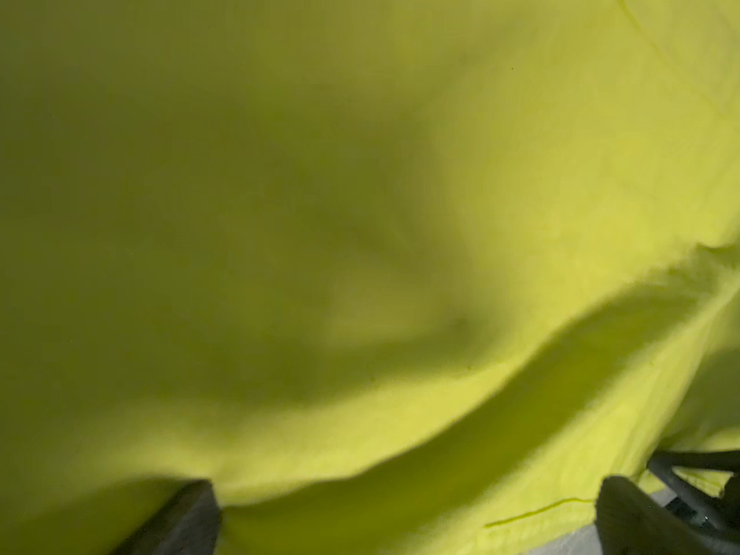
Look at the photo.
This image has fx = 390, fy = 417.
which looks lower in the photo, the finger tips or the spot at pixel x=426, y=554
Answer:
The spot at pixel x=426, y=554 is lower in the photo.
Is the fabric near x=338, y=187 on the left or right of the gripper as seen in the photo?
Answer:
My answer: left.
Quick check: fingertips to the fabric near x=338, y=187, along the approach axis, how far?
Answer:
1.0 inches ahead.
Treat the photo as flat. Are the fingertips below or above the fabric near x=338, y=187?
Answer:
In the photo, the fingertips are below the fabric near x=338, y=187.
